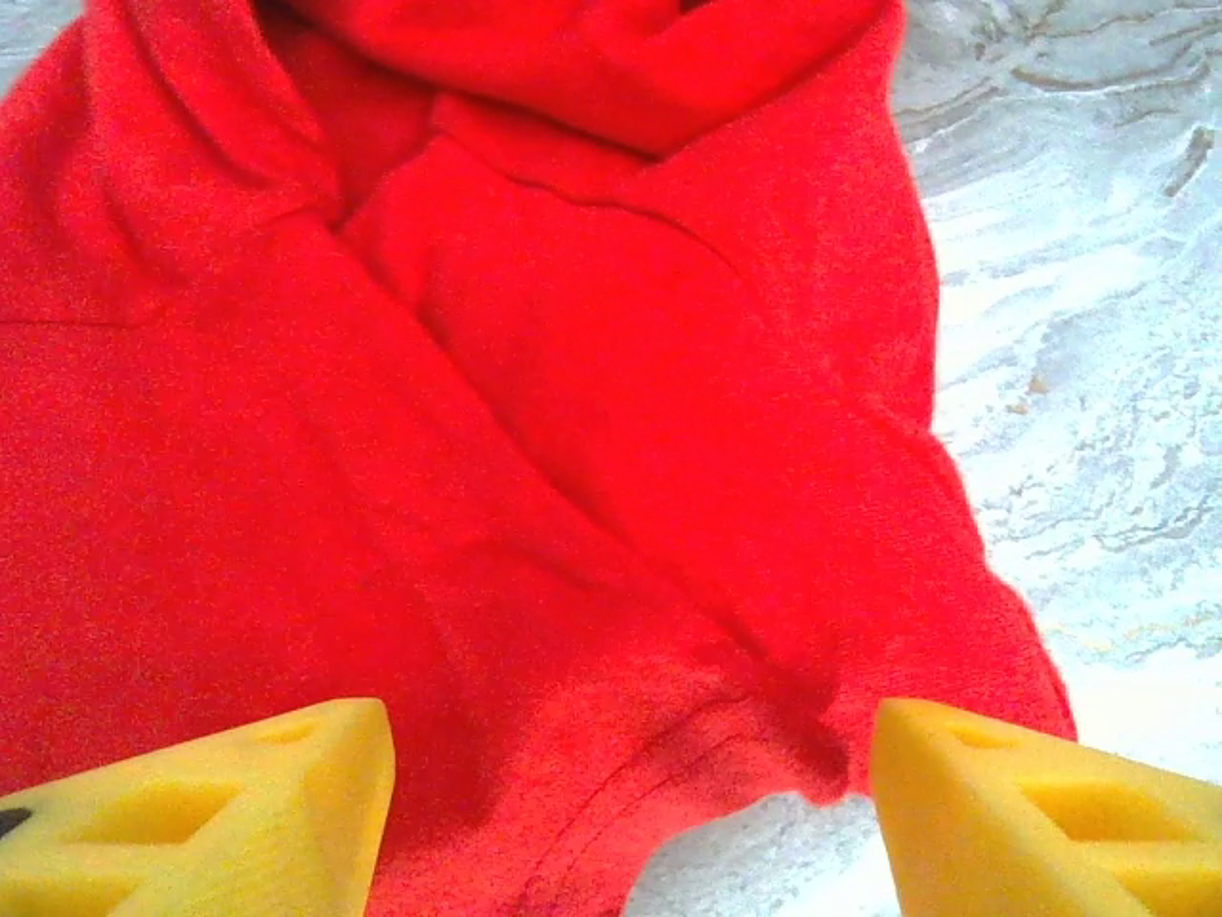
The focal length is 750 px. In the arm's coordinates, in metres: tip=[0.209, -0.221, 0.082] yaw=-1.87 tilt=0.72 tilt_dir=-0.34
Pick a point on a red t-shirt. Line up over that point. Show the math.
Red t-shirt: at (499, 440)
Where the gripper would land: (624, 720)
Error right in the picture ≈ -0.024 m
Error up in the picture ≈ 0.052 m
Picture right, in the arm's axes = (cos(yaw), sin(yaw)) = (cos(-1.87), sin(-1.87)) = (-0.295, -0.956)
Picture up, in the arm's axes = (-sin(yaw), cos(yaw)) = (0.956, -0.295)
Move = error right × picture right + error up × picture up = -0.024 × (-0.295, -0.956) + 0.052 × (0.956, -0.295) = (0.057, 0.008) m
New position = tip + move = (0.209, -0.221) + (0.057, 0.008) = (0.266, -0.213) m
Length of the move = √(0.057² + 0.008²) = 0.058 m
Lined up before moving (within 0.02 m)? 0.058 ≥ 0.02, so no
